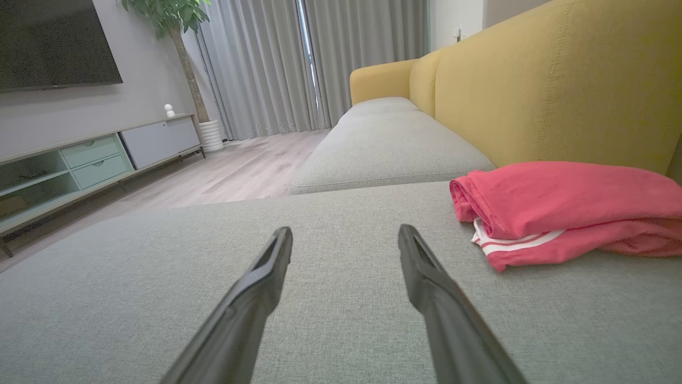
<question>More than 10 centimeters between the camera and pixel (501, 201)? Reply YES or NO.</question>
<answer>YES</answer>
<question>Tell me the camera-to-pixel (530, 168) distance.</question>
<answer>Maybe 30.1 centimeters.</answer>
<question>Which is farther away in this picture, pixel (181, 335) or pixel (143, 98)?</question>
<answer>My answer is pixel (143, 98).</answer>
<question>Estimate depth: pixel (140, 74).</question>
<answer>Estimated at 257.1 centimeters.</answer>
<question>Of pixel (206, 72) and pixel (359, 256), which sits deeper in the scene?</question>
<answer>Pixel (206, 72), by depth.</answer>
